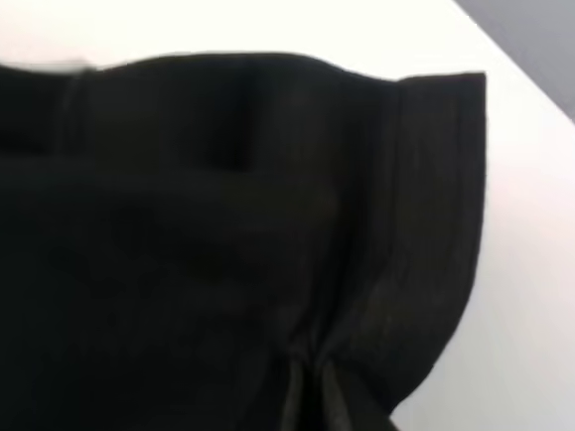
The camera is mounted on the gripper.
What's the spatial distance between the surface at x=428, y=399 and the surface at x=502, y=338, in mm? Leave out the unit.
67
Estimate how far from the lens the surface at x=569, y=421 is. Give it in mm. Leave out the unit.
390
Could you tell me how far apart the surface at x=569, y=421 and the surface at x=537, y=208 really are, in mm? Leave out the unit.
142
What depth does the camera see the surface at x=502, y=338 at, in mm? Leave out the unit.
350
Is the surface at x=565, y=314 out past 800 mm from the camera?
nope
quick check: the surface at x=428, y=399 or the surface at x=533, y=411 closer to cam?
surface at x=428, y=399
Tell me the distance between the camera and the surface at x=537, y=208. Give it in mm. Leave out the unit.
371
